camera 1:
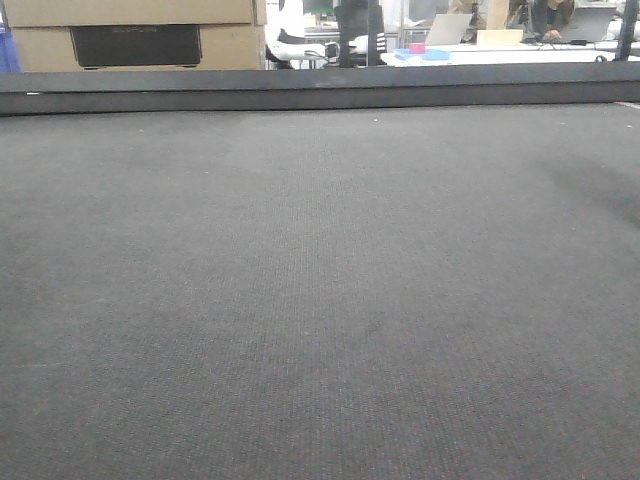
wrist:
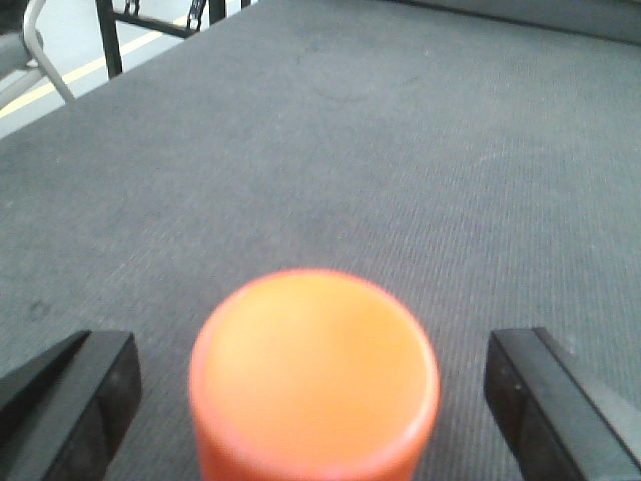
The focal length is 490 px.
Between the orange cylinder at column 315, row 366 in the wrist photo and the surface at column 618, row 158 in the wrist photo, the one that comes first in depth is the orange cylinder at column 315, row 366 in the wrist photo.
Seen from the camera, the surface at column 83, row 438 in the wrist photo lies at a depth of 10 cm.
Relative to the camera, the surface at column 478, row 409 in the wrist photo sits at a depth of 15 cm.
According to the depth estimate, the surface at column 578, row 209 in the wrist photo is 24 cm from the camera.
